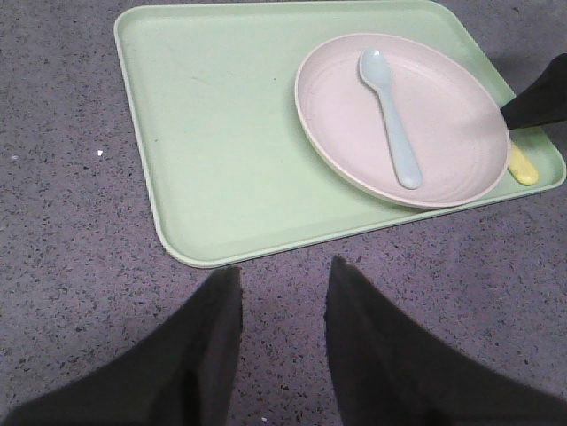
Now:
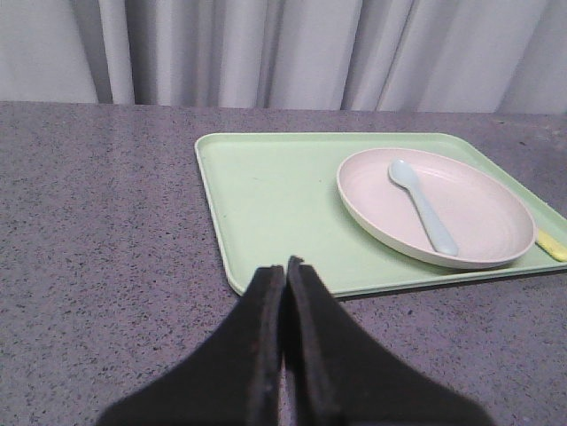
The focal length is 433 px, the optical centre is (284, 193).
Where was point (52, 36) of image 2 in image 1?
out of view
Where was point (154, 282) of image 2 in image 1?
[72, 241]
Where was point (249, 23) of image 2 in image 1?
out of view
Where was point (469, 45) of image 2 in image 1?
out of view
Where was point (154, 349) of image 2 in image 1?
[77, 330]
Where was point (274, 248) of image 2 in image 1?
[216, 187]
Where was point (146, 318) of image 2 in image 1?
[65, 290]
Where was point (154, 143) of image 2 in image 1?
[60, 19]
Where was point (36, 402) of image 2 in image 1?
out of view
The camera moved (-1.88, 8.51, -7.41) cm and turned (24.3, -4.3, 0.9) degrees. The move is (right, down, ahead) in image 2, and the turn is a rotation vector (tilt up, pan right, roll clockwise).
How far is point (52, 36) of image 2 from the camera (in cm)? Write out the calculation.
Same point in image 1: out of view, so can't triangulate
Depth by eye ~ 51.7 cm
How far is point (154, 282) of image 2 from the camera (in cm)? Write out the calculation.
Same point in image 1: (72, 241)
Lens distortion: small
With the camera's turn undone = (72, 241) rotated by (-24.3, 4.3, -0.9) degrees = (85, 447)
Parallax in y = 447 - 282 = 165 px
Pixels from centre = 447 - 193 = 254 px
Depth = (focal length * move down - pixels from centre * move ahead) / parallax = (433 * 8.51 - 254 * (-7.41)) / 165 = (3684.83 - (-1882.14)) / 165 = 5566.97 / 165 = 33.7 cm
